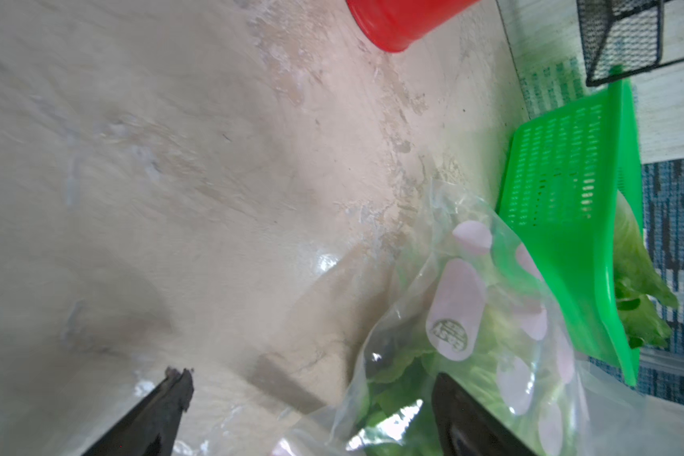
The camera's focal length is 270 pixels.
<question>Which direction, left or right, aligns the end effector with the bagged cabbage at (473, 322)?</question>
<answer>Right.</answer>
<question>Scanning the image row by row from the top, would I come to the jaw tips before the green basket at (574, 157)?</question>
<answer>No.</answer>
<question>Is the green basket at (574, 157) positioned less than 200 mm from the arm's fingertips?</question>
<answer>No.</answer>
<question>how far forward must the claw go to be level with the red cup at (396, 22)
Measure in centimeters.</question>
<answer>15.0 cm.</answer>
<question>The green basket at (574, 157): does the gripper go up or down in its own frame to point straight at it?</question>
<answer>Up.</answer>
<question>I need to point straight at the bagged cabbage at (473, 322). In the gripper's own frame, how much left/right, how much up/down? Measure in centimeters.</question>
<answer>9.7 cm right, 2.9 cm down.</answer>
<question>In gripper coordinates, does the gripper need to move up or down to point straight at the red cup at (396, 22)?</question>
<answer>Up.</answer>
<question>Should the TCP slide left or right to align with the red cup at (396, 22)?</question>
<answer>Right.</answer>
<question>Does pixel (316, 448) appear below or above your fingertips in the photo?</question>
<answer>Below.</answer>
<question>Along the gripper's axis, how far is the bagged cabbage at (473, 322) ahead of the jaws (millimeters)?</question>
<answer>58 mm.</answer>
